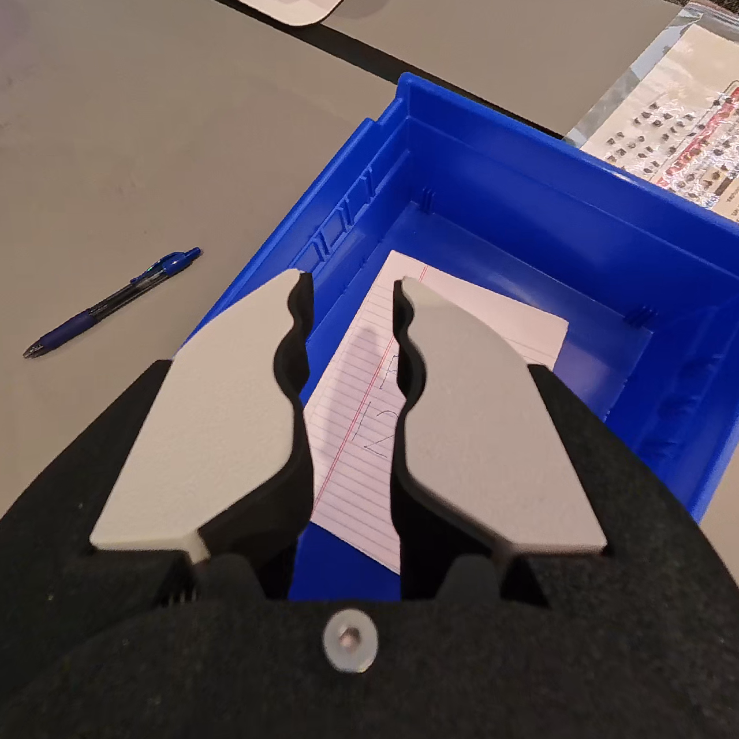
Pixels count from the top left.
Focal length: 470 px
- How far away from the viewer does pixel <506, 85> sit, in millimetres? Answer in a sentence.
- Pixel <506, 85> sits 346 mm from the camera.
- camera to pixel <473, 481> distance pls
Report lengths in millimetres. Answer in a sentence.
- Measured from the camera, pixel <473, 481> is 73 mm away.
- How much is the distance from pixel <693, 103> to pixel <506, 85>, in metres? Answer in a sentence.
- A string stretched from pixel <693, 103> to pixel <506, 85> would measure 0.135 m.
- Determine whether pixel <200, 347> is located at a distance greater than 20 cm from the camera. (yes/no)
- No
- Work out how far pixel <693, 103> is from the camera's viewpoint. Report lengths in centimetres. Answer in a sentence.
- The distance between the lens and pixel <693, 103> is 33.1 cm.
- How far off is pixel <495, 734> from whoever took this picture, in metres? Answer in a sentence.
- The depth of pixel <495, 734> is 0.047 m.
